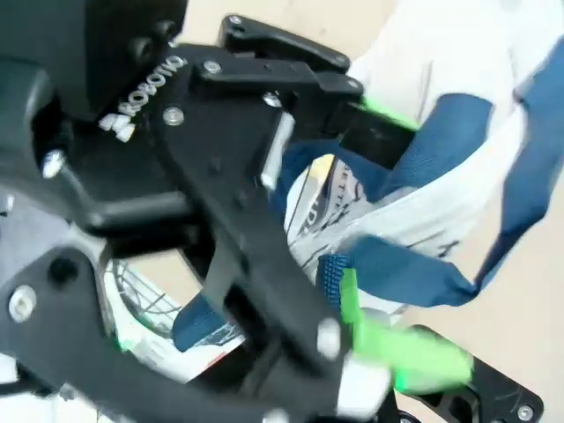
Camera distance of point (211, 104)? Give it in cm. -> Approx. 9.4cm.
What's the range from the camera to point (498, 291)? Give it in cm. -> Approx. 31.0cm.
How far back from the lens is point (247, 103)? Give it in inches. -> Approx. 3.9in.
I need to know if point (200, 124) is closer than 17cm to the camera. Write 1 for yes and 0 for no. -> 1
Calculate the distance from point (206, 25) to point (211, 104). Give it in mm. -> Approx. 390mm.
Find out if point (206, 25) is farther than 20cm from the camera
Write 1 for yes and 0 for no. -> 1
